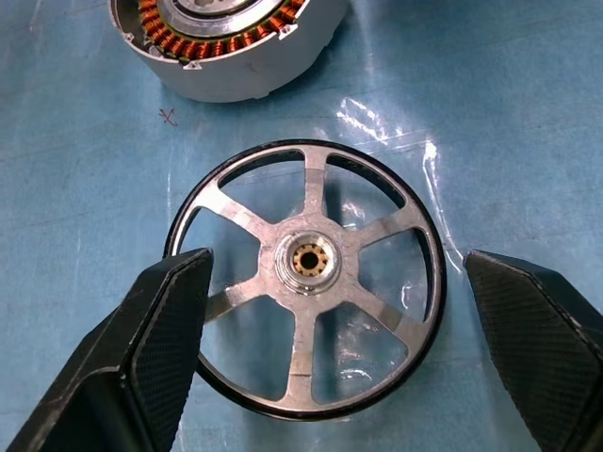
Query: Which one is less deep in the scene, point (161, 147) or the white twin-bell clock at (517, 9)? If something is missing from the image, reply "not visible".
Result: not visible
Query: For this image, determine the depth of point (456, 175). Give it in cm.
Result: about 12.9 cm
